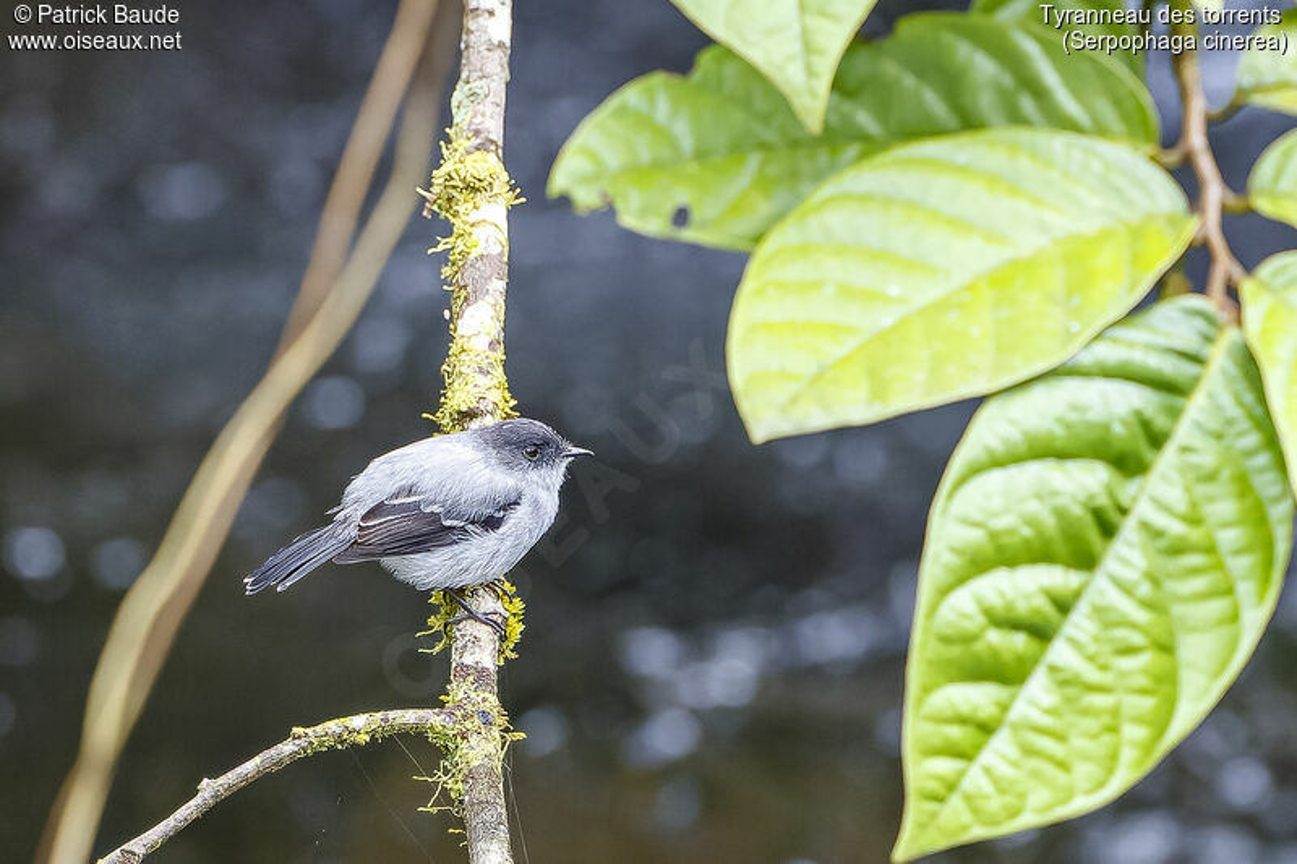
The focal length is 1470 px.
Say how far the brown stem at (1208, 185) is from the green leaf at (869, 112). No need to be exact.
9 centimeters
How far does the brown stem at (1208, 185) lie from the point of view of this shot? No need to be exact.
39 centimeters
